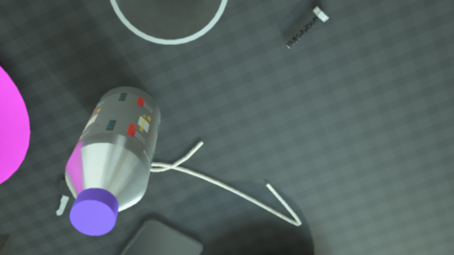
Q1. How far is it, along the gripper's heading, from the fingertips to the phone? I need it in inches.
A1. 11.8 inches.

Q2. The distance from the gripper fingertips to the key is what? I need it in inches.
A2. 16.0 inches.

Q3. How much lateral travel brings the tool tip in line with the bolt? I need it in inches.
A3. Right: 3.1 inches.

